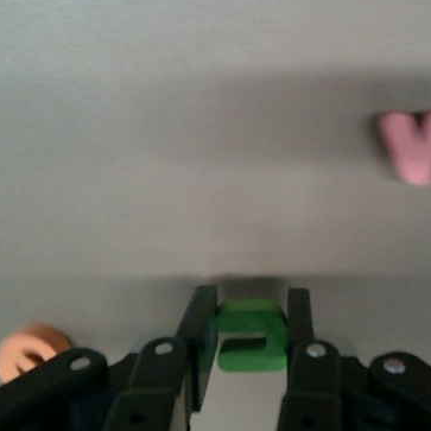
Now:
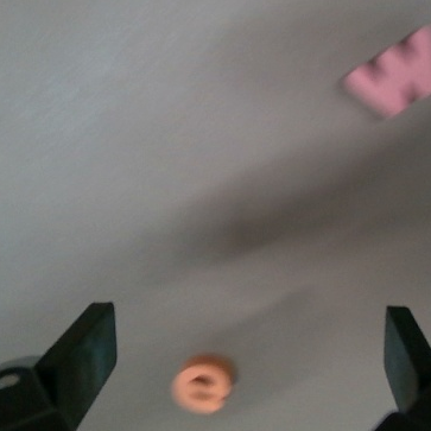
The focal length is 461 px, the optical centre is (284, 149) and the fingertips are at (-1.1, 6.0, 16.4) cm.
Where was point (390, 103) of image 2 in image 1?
[413, 170]
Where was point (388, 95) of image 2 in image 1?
[417, 160]
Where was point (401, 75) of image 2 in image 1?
out of view
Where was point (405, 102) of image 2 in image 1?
[430, 177]
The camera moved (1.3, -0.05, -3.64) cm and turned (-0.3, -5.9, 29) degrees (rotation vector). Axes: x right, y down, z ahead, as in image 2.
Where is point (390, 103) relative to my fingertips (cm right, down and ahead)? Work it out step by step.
Match in image 1: (413, 170)
Lens distortion: small
Without the rotation = (413, 170) rotated by (0.3, 5.9, -29) degrees = (457, 89)
Disparity in x = 457 − 390 = 67 px
Pixels from centre = 457 − 284 = 173 px
Depth = (focal length × move right − pixels from centre × move ahead) ÷ disparity = (461 × 1.3 − 173 × (-3.64)) ÷ 67 = (599.3 − (-629.72)) ÷ 67 = 1229.02 ÷ 67 = 18.3 cm
Right of the camera = (x − centre x) × depth ÷ focal length = (390 − 284) × 18.3 ÷ 461 = 4.2 cm
Down from the camera = (y − centre y) × depth ÷ focal length = (103 − 149) × 18.3 ÷ 461 = -1.8 cm
Offset = (right, down, depth) − fingertips = (4.2, -1.8, 18.3) − (-1.1, 6.0, 16.4) = (5.3, -7.8, 1.9) cm
Is that point where the fingertips would close? no
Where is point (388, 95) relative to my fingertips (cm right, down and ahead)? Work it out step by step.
Match in image 1: (417, 160)
Lens distortion: small
Without the rotation = (417, 160) rotated by (0.3, 5.9, -29) degrees = (456, 78)
Disparity in x = 456 − 388 = 68 px
Pixels from centre = 456 − 284 = 172 px
Depth = (focal length × move right − pixels from centre × move ahead) ÷ disparity = (461 × 1.3 − 172 × (-3.64)) ÷ 68 = (599.3 − (-626.08)) ÷ 68 = 1225.38 ÷ 68 = 18.0 cm
Right of the camera = (x − centre x) × depth ÷ focal length = (388 − 284) × 18.0 ÷ 461 = 4.1 cm
Down from the camera = (y − centre y) × depth ÷ focal length = (95 − 149) × 18.0 ÷ 461 = -2.1 cm
Offset = (right, down, depth) − fingertips = (4.1, -2.1, 18.0) − (-1.1, 6.0, 16.4) = (5.2, -8.1, 1.6) cm
Is that point where the fingertips would close? no
